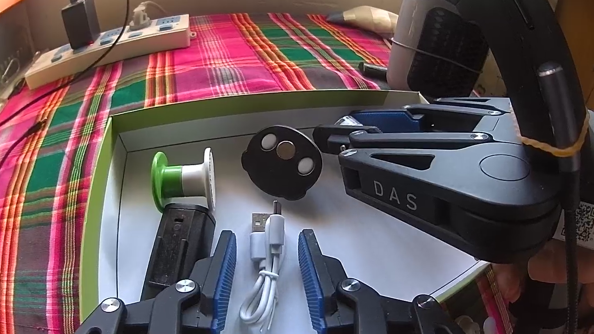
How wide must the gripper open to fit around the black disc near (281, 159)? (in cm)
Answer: Around 4.6 centimetres, I'd say.
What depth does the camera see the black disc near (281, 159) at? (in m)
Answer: The camera is 0.142 metres from the black disc near (281, 159).
